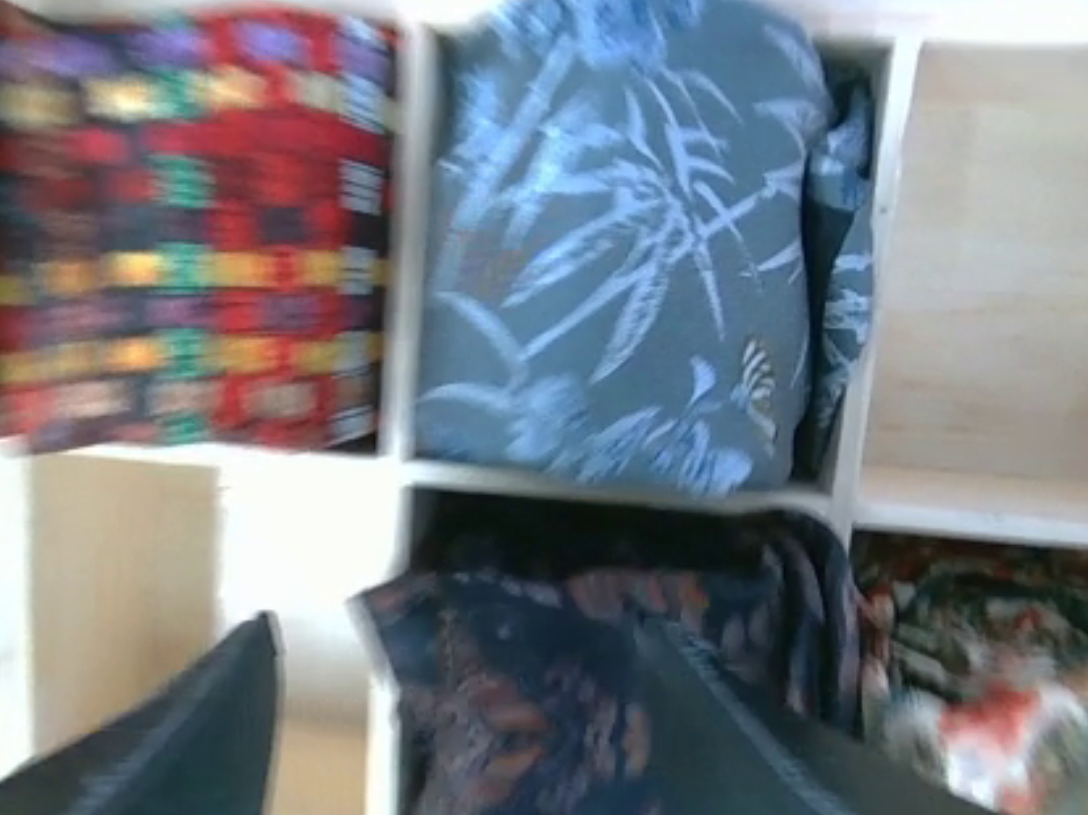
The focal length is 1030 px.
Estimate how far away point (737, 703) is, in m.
0.11
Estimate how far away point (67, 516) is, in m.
0.22
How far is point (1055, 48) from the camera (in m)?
0.16
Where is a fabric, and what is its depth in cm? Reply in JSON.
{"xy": [639, 145], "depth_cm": 14.2}
